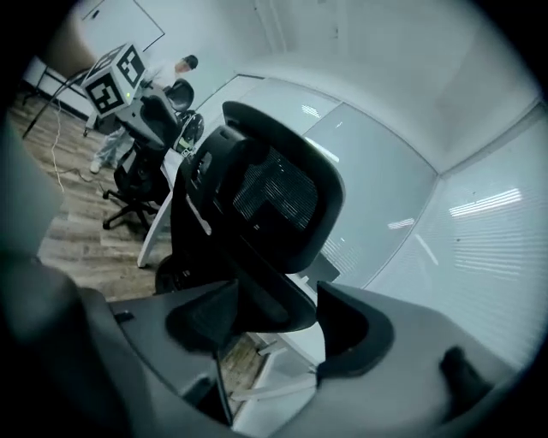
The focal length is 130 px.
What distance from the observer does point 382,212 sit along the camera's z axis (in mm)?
862

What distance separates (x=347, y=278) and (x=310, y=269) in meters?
0.297

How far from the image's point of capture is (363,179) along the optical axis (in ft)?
3.075

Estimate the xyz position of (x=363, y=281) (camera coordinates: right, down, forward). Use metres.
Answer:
(0.669, 0.480, 0.824)

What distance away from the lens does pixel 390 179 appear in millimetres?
873

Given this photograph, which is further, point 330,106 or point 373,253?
point 330,106

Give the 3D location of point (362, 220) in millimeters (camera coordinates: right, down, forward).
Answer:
(674, 14, 898)

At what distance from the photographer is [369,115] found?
987mm

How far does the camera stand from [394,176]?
86.8 cm

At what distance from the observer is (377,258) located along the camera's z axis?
0.822m

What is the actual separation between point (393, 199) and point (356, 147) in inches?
22.26

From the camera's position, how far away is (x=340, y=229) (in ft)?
3.059

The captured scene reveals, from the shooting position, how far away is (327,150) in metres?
1.053

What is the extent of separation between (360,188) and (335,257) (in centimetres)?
59.4

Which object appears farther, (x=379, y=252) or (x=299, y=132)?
(x=299, y=132)

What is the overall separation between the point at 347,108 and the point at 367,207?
114.9 cm

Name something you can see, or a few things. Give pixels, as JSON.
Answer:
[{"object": "chair", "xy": [256, 198]}]
